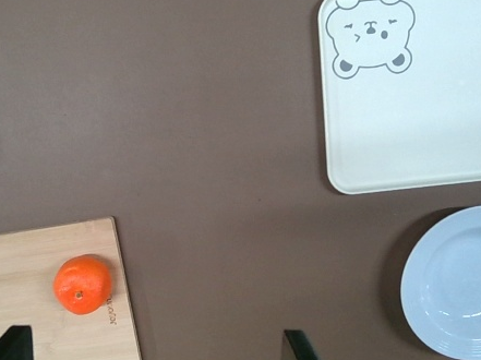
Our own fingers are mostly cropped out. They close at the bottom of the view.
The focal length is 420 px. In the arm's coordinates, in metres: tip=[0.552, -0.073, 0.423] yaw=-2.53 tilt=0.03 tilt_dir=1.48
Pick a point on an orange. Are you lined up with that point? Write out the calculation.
Orange: pixel (83, 284)
Going straight down, the gripper lands at: (183, 204)
Error right in the image ≈ -0.127 m
Error up in the image ≈ -0.090 m
Image right, in the arm's axes = (cos(yaw), sin(yaw)) = (cos(-2.53), sin(-2.53)) = (-0.819, -0.574)
Image up, in the arm's axes = (-sin(yaw), cos(yaw)) = (0.574, -0.819)
Move = error right × image right + error up × image up = -0.127 × (-0.819, -0.574) + (-0.090) × (0.574, -0.819) = (0.052, 0.147) m
Goal = tip + move = (0.552, -0.073) + (0.052, 0.147) = (0.604, 0.074) m
Distance to move = √(0.052² + 0.147²) = 0.156 m
Lined up (within 0.02 m)? 0.156 ≥ 0.02, so no
